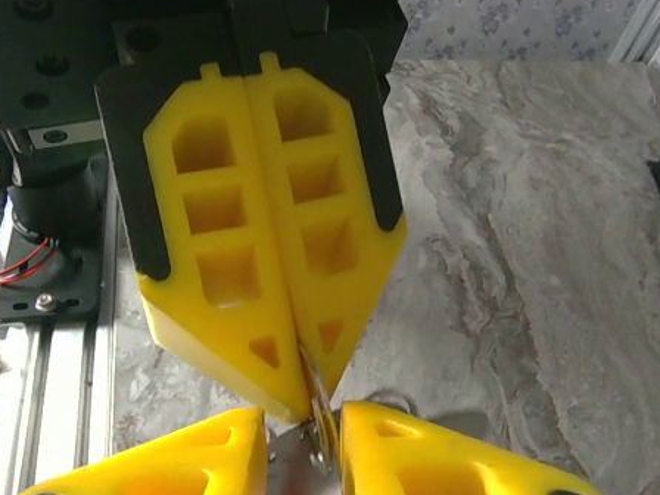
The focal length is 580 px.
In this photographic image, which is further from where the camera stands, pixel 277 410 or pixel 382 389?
pixel 382 389

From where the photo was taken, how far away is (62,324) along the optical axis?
1.328 feet

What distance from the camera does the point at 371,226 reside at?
0.108 meters

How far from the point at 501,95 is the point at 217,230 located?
2.176ft

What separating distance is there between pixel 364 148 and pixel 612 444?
1.275ft

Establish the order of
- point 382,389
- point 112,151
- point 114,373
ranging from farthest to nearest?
point 382,389 > point 114,373 > point 112,151

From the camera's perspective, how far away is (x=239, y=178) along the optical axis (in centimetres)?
10.1

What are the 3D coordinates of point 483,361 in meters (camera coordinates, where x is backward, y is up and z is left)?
(-0.441, -0.085, -0.114)

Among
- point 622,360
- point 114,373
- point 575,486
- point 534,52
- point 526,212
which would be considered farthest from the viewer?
point 534,52

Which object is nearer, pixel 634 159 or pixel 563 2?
pixel 634 159

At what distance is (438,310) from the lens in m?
0.466

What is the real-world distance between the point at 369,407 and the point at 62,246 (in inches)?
15.98

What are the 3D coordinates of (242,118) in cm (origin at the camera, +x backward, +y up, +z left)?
(-10.2, 2.3, 1.6)

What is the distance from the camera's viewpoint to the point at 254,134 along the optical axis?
0.337ft

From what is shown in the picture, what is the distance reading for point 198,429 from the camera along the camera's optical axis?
0.083 meters

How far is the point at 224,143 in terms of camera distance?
0.103 metres

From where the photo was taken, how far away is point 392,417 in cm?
8.6

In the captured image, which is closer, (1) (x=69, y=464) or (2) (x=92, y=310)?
(1) (x=69, y=464)

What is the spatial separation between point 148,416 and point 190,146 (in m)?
0.311

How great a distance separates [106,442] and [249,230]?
0.310 metres

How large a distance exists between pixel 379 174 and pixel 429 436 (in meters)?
0.049

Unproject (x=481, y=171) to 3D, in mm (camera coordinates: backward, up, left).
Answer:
(-595, 78, -154)

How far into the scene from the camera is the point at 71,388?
376mm
